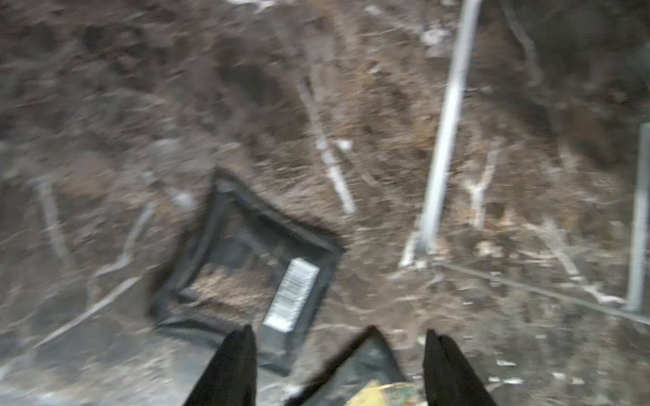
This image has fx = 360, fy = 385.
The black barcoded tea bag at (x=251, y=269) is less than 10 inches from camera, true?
yep
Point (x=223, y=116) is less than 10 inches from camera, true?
yep
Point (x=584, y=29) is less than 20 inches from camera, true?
yep
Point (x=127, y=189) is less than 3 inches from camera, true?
nope
